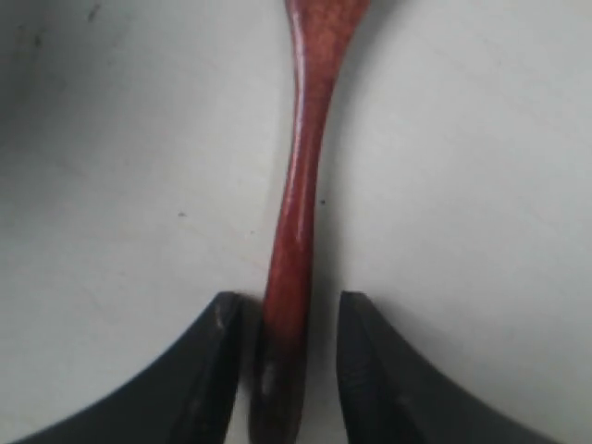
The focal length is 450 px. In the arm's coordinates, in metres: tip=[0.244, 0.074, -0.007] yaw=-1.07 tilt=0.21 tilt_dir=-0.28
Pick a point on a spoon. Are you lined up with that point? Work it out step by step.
Spoon: at (324, 25)
Where the gripper would land: (292, 324)
Error right in the picture ~ 0.005 m
Error up in the picture ~ 0.075 m
Picture right, in the arm's axes = (cos(yaw), sin(yaw)) = (cos(-1.07), sin(-1.07)) = (0.480, -0.877)
Picture up, in the arm's axes = (-sin(yaw), cos(yaw)) = (0.877, 0.480)
Move = error right * picture right + error up * picture up = 0.005 * (0.480, -0.877) + 0.075 * (0.877, 0.480) = (0.068, 0.032) m
New position = tip + move = (0.244, 0.074) + (0.068, 0.032) = (0.312, 0.106) m
Distance to move = sqrt(0.068**2 + 0.032**2) = 0.075 m
Lined up (within 0.02 m)? 0.075 >= 0.02, so no
